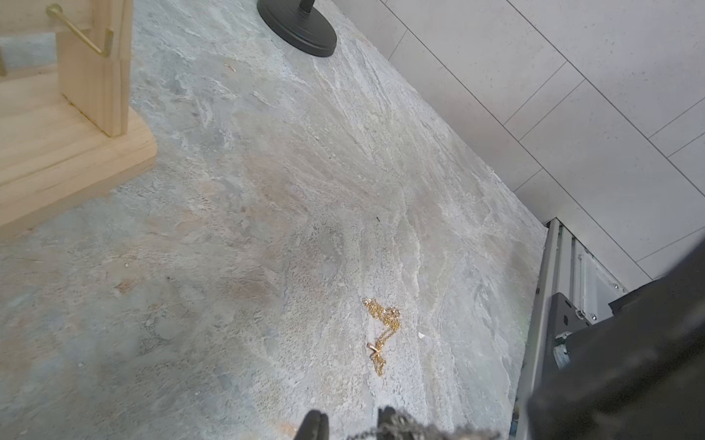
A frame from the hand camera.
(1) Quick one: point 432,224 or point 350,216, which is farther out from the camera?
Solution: Point 432,224.
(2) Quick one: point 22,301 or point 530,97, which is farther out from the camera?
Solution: Point 530,97.
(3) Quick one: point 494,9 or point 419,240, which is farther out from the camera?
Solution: Point 494,9.
